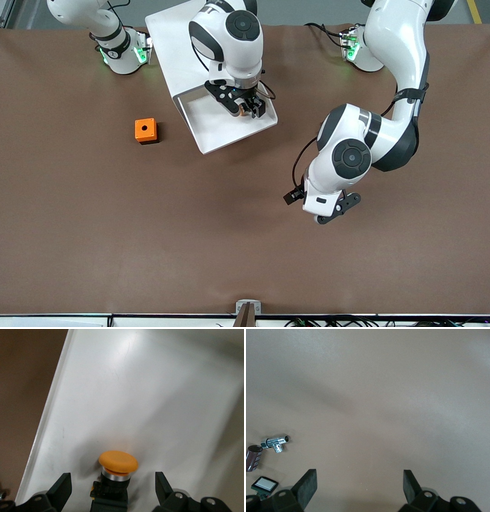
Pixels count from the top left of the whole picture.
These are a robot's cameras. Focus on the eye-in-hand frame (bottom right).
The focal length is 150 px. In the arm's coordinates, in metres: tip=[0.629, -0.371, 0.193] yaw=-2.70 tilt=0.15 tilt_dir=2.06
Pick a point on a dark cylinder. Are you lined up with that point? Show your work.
Dark cylinder: at (252, 458)
Where the gripper would land: (364, 428)
Offset right in the picture ≈ -0.271 m
Offset up in the picture ≈ -0.068 m
Picture right, in the arm's axes = (cos(yaw), sin(yaw)) = (cos(-2.70), sin(-2.70)) = (-0.904, -0.427)
Picture up, in the arm's axes = (-sin(yaw), cos(yaw)) = (0.427, -0.904)
Move = offset right × picture right + offset up × picture up = -0.271 × (-0.904, -0.427) + (-0.068) × (0.427, -0.904) = (0.216, 0.177) m
Goal = tip + move = (0.629, -0.371) + (0.216, 0.177) = (0.845, -0.194) m
Length of the move = √(0.216² + 0.177²) = 0.279 m
Lined up (within 0.02 m)? 0.279 ≥ 0.02, so no
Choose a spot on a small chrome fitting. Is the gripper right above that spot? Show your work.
Small chrome fitting: at (275, 442)
Where the gripper would land: (364, 428)
Offset right in the picture ≈ -0.210 m
Offset up in the picture ≈ -0.028 m
Picture right, in the arm's axes = (cos(yaw), sin(yaw)) = (cos(-2.70), sin(-2.70)) = (-0.904, -0.427)
Picture up, in the arm's axes = (-sin(yaw), cos(yaw)) = (0.427, -0.904)
Move = offset right × picture right + offset up × picture up = -0.210 × (-0.904, -0.427) + (-0.028) × (0.427, -0.904) = (0.178, 0.115) m
Goal = tip + move = (0.629, -0.371) + (0.178, 0.115) = (0.807, -0.256) m
Length of the move = √(0.178² + 0.115²) = 0.212 m
Lined up (within 0.02 m)? 0.212 ≥ 0.02, so no
